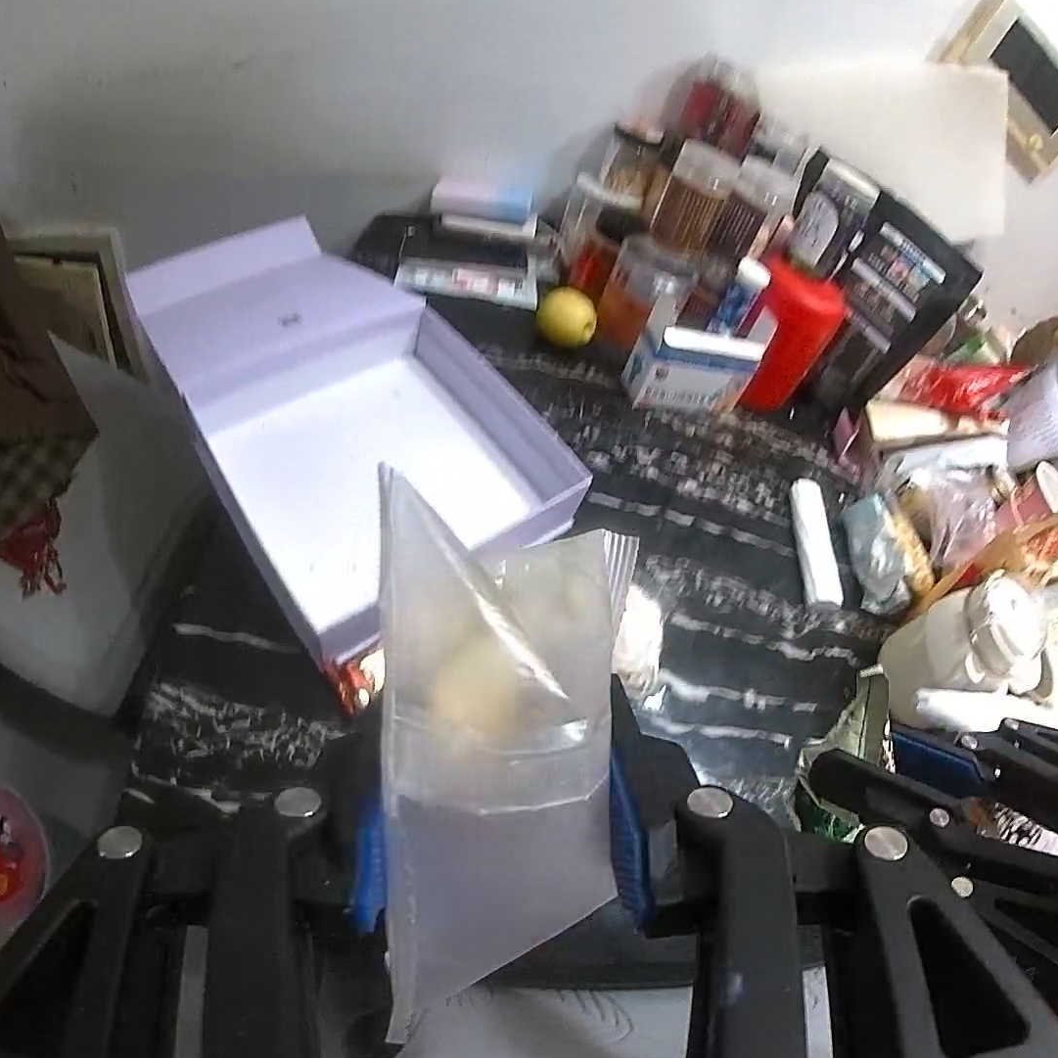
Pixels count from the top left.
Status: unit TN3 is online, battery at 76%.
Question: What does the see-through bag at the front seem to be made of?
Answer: Clear plastic

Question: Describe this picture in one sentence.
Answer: A black gripper holds a clear plastic bag above a dark, streaked tabletop with an open pale purple box, a round yellow fruit and a clutter of jars, bottles and packages.

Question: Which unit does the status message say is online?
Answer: The unit that is online is TN3.

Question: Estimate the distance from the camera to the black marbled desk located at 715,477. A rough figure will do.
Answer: 53 cm

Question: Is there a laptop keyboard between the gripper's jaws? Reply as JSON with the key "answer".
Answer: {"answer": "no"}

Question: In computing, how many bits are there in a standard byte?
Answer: Eight bits

